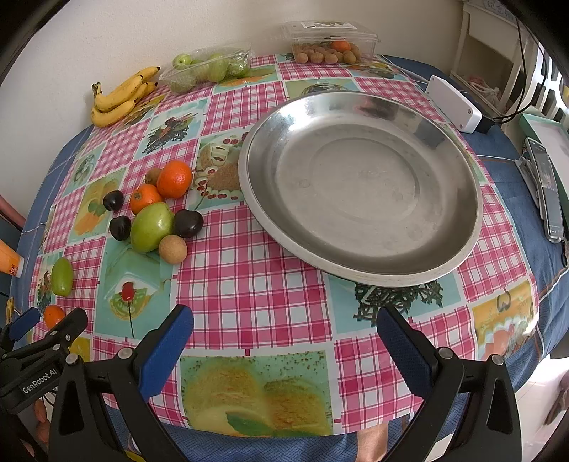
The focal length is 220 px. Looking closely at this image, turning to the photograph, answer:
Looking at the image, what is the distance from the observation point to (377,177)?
0.19 meters

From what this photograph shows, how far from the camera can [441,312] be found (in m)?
0.13

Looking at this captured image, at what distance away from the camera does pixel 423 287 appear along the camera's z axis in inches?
5.76

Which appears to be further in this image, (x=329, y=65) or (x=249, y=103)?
(x=329, y=65)

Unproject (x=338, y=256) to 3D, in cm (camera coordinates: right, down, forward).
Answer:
(4.1, 0.9, 15.9)

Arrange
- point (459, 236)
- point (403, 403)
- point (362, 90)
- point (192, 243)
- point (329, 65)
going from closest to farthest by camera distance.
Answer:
point (403, 403) → point (459, 236) → point (192, 243) → point (362, 90) → point (329, 65)

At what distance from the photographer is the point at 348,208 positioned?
0.18 m

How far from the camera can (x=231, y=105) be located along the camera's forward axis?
27.4 cm

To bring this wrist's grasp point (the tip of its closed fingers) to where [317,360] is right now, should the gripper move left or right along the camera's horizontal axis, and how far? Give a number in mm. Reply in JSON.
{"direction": "right", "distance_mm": 22}

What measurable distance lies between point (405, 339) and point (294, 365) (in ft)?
0.28

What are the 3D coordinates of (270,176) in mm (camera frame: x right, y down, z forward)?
(-12, -64, 198)

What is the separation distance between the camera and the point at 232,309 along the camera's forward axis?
0.520 feet

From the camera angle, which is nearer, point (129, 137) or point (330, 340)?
point (330, 340)

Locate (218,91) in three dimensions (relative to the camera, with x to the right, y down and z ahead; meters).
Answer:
(-0.112, -0.266, 0.300)

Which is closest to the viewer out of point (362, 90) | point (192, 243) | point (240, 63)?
point (192, 243)

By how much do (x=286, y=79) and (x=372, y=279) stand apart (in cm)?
34.7

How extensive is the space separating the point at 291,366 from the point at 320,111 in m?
0.26

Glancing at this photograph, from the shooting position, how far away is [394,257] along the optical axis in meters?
0.16

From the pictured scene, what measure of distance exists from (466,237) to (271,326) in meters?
0.17

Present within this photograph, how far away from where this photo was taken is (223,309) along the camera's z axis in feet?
0.52

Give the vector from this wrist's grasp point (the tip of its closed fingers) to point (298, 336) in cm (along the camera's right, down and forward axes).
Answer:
(0.9, 2.9, 1.6)

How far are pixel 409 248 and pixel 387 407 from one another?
12.8 cm

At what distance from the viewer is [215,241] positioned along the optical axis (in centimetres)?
18.5

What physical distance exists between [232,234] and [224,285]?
0.150 feet

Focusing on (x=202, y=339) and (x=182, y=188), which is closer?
(x=202, y=339)

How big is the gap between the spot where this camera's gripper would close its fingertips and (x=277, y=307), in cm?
2.9

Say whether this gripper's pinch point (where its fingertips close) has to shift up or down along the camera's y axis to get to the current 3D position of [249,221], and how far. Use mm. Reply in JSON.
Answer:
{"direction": "up", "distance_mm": 57}
